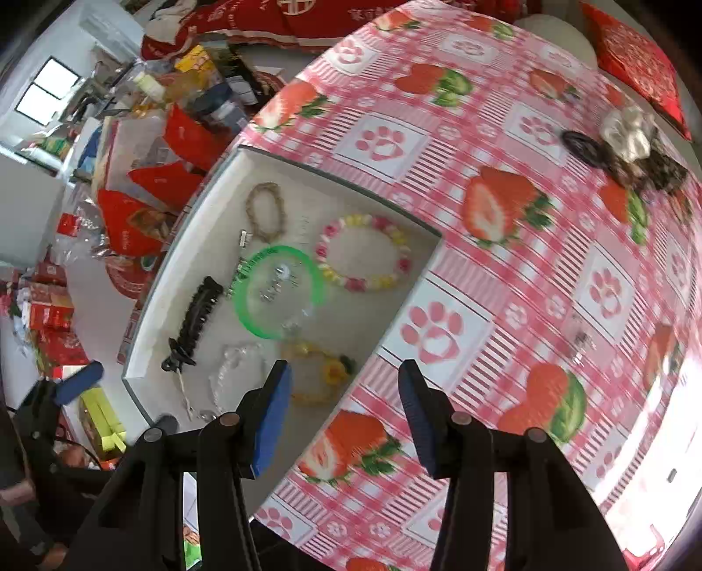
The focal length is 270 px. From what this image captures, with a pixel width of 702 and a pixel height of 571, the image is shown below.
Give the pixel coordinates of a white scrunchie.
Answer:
[623,145]

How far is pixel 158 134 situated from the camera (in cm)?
44.5

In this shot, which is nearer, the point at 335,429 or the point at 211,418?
the point at 335,429

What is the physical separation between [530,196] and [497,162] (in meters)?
0.043

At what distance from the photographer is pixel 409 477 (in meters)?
0.181

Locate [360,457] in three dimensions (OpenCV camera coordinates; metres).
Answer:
(0.013, 0.128, 0.193)

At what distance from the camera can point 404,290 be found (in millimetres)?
197

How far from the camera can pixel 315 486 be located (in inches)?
7.82

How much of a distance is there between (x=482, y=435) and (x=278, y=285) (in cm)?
19.0

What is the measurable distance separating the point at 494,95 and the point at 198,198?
337 mm

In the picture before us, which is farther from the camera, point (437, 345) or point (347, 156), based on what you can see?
point (347, 156)

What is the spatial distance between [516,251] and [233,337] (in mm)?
252

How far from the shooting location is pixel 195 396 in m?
0.230

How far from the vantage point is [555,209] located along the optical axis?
7.00 inches

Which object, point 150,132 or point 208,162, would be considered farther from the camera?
point 150,132

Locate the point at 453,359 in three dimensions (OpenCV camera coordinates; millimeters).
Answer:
(81, 45, 187)

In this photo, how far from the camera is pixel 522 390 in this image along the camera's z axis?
169 millimetres

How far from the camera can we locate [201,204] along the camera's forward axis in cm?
22.5
